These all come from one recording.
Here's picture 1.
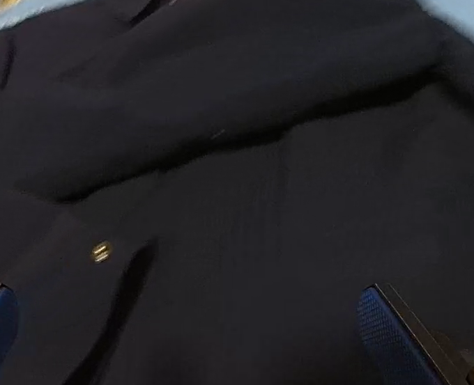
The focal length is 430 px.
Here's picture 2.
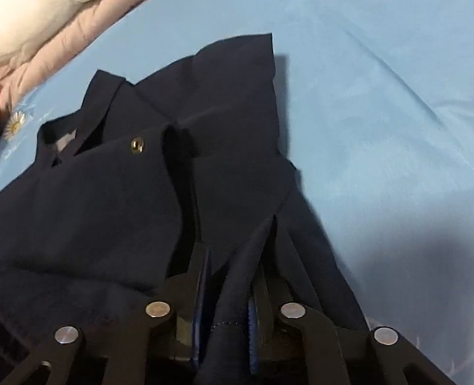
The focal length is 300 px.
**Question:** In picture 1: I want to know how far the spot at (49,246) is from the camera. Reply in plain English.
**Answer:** About 24.1 cm from the camera.

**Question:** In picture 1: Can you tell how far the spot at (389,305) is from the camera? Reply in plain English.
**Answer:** Approximately 10.6 cm.

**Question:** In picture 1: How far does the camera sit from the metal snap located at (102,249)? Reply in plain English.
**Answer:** Close to 22.9 cm.

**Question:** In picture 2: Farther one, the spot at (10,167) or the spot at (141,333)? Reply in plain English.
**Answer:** The spot at (10,167) is the farther one.

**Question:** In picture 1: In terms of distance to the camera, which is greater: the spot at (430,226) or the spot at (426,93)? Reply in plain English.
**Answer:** The spot at (426,93) is farther.

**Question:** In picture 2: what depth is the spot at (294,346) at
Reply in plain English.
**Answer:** Around 7.3 cm.

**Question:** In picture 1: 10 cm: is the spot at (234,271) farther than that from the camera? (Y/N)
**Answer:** Y

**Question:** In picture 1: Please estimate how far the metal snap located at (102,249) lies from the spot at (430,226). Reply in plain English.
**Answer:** My estimate is 17.7 cm.

